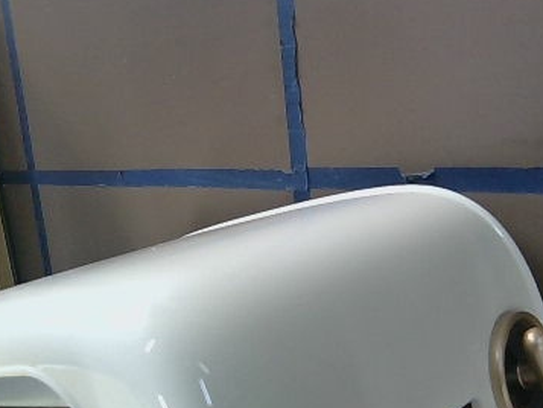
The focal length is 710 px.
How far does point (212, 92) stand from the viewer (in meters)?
0.360

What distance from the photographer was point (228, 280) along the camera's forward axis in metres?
0.178

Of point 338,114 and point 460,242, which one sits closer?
point 460,242

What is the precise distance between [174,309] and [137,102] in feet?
0.828

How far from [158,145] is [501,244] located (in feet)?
0.704

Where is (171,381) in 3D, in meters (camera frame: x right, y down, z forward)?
(-0.023, 0.040, 0.159)

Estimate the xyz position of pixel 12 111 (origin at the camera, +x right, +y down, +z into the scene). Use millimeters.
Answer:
(-177, -63, 496)

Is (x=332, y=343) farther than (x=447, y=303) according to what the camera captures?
No

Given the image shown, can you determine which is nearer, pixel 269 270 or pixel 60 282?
pixel 269 270

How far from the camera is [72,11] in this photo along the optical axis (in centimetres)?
42.7

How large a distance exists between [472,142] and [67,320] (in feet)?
0.534

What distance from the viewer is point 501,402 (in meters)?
0.209

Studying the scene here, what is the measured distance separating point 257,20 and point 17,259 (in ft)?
0.979

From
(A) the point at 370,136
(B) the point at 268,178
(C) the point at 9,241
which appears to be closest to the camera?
(A) the point at 370,136

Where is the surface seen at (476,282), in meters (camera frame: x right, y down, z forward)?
(0.066, 0.025, 0.224)

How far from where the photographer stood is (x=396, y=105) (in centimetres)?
28.9

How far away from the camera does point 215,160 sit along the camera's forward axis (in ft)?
1.207

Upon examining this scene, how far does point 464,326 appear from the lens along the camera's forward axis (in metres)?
0.210

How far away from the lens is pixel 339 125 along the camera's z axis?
31.0cm

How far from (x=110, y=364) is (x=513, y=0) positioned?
0.184 metres

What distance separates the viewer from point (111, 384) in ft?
0.550

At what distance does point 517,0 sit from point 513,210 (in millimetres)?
75

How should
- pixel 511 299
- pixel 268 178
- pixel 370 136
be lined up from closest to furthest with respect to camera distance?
pixel 511 299
pixel 370 136
pixel 268 178
